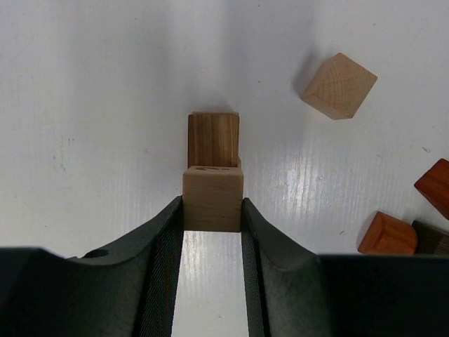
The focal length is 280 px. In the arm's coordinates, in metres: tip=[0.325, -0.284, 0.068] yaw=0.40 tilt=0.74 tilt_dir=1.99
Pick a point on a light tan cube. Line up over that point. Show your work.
Light tan cube: at (212, 188)
Spot straight below the gripper: (212, 202)
Error right in the image: about 0.002 m
Error up in the image: about 0.011 m
Image right, in the arm's axes = (cos(yaw), sin(yaw)) = (cos(0.40), sin(0.40)) = (0.921, 0.389)
Image up, in the arm's axes = (-sin(yaw), cos(yaw)) = (-0.389, 0.921)
Move = error right * image right + error up * image up = 0.002 * (0.921, 0.389) + 0.011 * (-0.389, 0.921) = (-0.002, 0.011) m
Target = tip + move = (0.325, -0.284) + (-0.002, 0.011) = (0.323, -0.273) m
Length of the move = sqrt((-0.002)^2 + 0.011^2) = 0.011 m
Lined up to begin with (within 0.02 m)? 0.011 < 0.02, so yes
